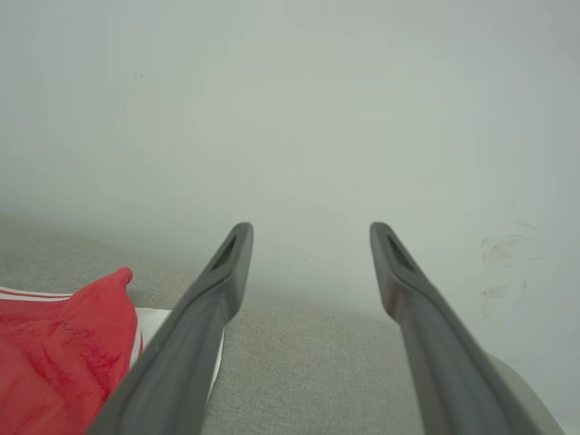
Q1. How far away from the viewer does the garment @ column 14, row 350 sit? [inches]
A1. 9.5

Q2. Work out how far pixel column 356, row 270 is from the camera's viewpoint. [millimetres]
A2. 590

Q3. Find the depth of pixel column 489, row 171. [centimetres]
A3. 48.5

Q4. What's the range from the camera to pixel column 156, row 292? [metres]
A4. 0.373

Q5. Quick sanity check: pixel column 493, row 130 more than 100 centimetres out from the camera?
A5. no

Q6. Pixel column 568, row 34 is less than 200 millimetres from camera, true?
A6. no

